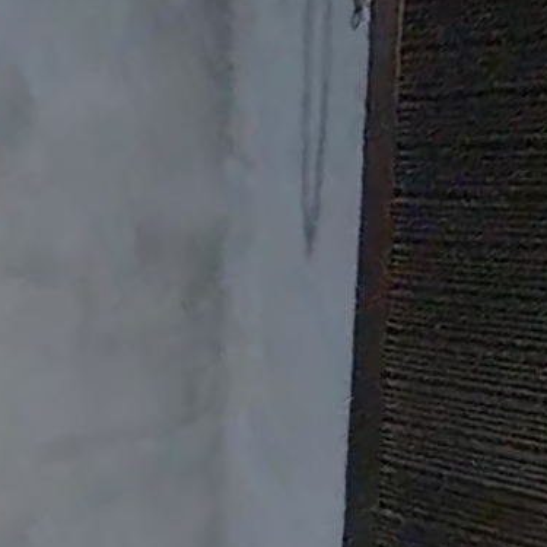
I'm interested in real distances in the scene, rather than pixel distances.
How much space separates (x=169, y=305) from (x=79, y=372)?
0.620 ft

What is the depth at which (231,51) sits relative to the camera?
4.176 feet

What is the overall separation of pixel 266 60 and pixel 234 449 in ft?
2.106

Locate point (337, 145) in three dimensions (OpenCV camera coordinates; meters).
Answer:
(0.108, -0.215, 1.399)

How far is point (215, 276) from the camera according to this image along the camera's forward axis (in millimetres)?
1307

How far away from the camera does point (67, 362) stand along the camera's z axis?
1.160 m

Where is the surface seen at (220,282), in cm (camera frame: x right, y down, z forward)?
(-8.4, 1.4, 131.3)

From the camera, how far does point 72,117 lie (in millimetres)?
1160

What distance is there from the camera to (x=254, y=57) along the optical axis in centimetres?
135.0

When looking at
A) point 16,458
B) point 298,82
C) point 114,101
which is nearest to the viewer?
point 16,458

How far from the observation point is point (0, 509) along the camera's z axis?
3.417 ft

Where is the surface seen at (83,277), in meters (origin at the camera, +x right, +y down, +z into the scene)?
(-0.266, 0.006, 1.149)

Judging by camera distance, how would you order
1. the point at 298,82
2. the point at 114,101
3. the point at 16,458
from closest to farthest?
the point at 16,458 → the point at 114,101 → the point at 298,82

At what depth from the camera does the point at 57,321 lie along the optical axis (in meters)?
1.112

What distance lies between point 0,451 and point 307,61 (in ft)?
2.508

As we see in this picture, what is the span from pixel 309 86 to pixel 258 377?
481mm

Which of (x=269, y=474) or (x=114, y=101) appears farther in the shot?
(x=269, y=474)

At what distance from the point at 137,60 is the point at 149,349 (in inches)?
17.42

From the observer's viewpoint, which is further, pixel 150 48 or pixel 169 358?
pixel 169 358

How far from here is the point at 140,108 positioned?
3.951ft

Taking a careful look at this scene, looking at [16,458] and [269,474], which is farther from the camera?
[269,474]

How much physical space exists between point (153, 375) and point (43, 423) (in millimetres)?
240

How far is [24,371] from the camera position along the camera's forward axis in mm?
1072
